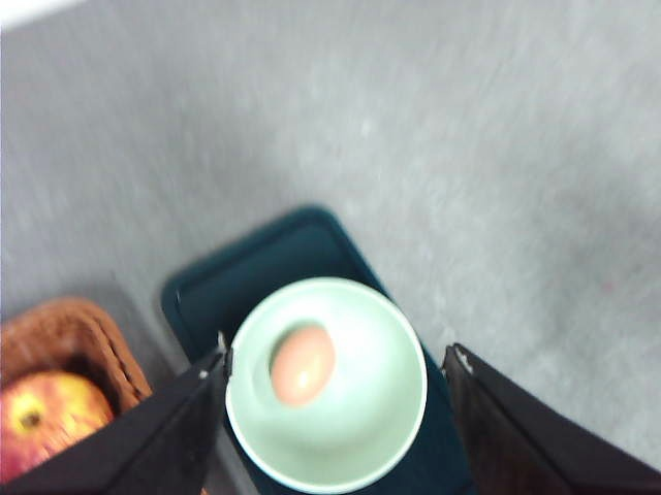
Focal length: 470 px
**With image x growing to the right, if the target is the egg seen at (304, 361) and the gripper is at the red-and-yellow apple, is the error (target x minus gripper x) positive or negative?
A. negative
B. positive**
B

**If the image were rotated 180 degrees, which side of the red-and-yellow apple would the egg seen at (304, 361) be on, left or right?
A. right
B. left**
B

